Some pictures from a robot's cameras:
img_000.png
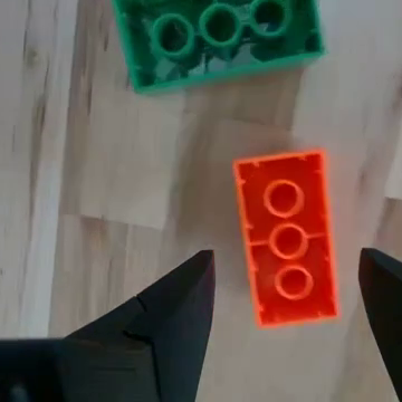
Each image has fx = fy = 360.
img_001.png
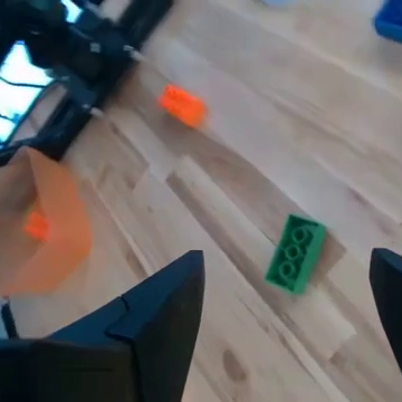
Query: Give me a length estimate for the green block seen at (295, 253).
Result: About 66mm.
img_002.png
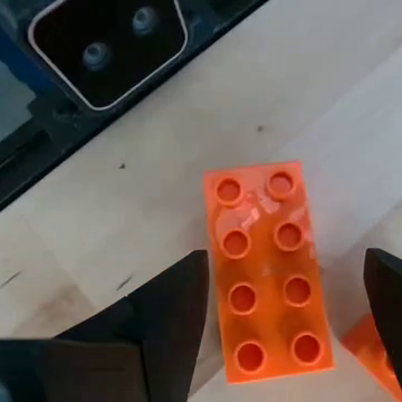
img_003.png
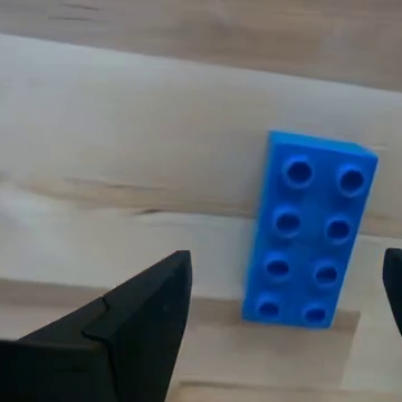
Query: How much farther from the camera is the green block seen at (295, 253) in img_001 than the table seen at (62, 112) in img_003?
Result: 197mm.
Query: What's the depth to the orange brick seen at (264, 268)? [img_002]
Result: About 107mm.
